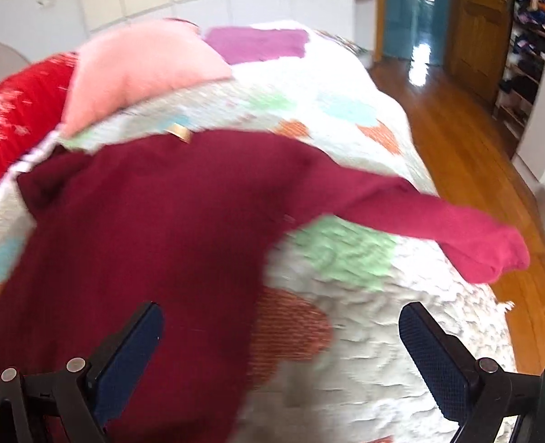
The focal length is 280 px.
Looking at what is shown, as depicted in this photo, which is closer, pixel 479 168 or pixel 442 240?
pixel 442 240

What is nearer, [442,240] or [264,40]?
[442,240]

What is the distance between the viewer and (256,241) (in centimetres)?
24.6

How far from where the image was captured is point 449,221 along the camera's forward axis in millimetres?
210

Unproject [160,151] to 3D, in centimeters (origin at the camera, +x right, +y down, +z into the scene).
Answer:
(-16.2, -10.2, 37.8)

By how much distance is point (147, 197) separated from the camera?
12.06 inches

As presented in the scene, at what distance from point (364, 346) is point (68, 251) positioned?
1.026 ft

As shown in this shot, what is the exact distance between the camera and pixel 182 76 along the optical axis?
54.1cm

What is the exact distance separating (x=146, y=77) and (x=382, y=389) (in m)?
0.654

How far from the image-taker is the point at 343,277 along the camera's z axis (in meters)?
0.226

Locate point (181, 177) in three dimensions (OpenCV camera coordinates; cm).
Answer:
(-11.2, -5.5, 33.2)

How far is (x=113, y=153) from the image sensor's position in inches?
15.37

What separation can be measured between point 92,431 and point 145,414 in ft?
0.498

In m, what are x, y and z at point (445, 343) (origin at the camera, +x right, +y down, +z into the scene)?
(0.056, 0.039, 0.072)

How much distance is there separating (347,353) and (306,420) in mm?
56

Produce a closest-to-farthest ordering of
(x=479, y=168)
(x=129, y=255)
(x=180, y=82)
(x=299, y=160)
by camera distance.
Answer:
1. (x=129, y=255)
2. (x=299, y=160)
3. (x=180, y=82)
4. (x=479, y=168)

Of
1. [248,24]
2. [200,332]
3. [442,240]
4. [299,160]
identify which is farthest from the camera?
[248,24]

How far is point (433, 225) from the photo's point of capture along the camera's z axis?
0.217 m

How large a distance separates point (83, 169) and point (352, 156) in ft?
1.329

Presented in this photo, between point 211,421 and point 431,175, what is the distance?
1293mm

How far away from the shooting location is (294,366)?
17.9 centimetres

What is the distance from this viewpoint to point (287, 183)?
0.291 m

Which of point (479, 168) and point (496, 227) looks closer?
point (496, 227)
